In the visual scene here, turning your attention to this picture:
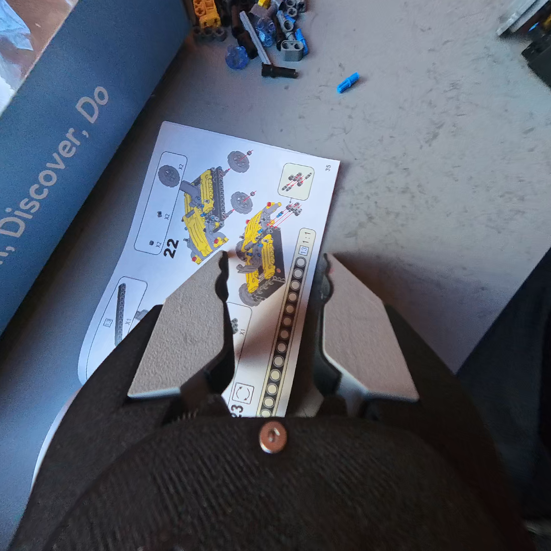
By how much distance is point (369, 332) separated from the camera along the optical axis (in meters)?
0.08

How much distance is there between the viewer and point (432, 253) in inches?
6.19

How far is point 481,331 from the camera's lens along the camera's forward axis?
15.3cm

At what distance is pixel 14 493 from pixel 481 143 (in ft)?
1.24

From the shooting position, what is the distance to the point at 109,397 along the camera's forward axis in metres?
0.06

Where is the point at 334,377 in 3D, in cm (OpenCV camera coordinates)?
(1.8, 3.0, 6.8)

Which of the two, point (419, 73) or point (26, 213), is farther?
point (419, 73)

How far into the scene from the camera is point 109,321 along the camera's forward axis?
5.74 inches

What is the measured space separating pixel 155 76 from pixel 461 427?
0.23m

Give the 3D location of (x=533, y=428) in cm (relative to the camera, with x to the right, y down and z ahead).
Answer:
(24.7, 14.6, 22.1)

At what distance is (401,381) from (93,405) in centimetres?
8.2

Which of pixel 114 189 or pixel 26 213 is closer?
pixel 26 213

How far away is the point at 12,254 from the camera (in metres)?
0.12

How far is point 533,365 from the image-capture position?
22.9cm

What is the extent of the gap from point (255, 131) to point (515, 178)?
0.18m

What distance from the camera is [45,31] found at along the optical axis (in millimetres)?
136

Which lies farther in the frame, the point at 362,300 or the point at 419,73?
the point at 419,73
